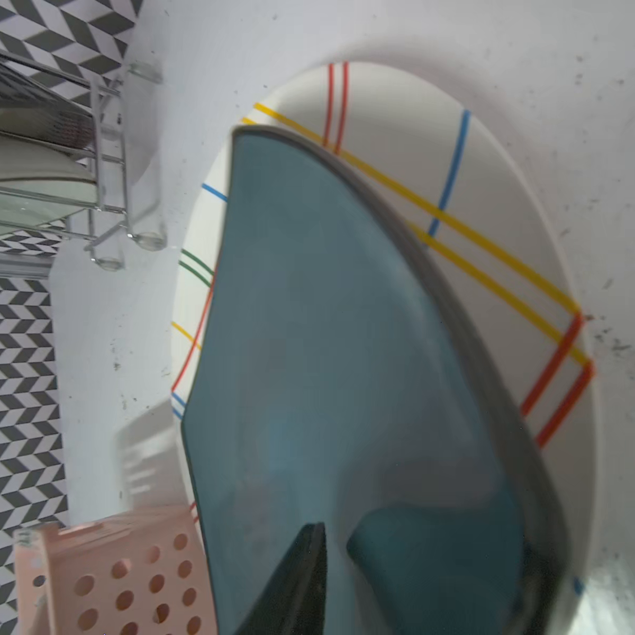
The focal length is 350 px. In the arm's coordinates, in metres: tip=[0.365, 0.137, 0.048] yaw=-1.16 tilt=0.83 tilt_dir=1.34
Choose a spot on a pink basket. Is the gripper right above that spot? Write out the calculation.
Pink basket: pixel (114, 577)
Where the gripper would land: (431, 480)
Offset right in the picture ≈ -0.155 m
Offset up in the picture ≈ -0.073 m
Picture right, in the arm's axes = (cos(yaw), sin(yaw)) = (cos(-1.16), sin(-1.16)) = (0.399, -0.917)
Picture up, in the arm's axes = (-sin(yaw), cos(yaw)) = (0.917, 0.399)
Move = offset right × picture right + offset up × picture up = -0.155 × (0.399, -0.917) + (-0.073) × (0.917, 0.399) = (-0.129, 0.113) m
Goal = tip + move = (0.365, 0.137) + (-0.129, 0.113) = (0.236, 0.250) m
Length of the move = √((-0.129)² + 0.113²) = 0.171 m
Lined up (within 0.02 m)? 0.171 ≥ 0.02, so no
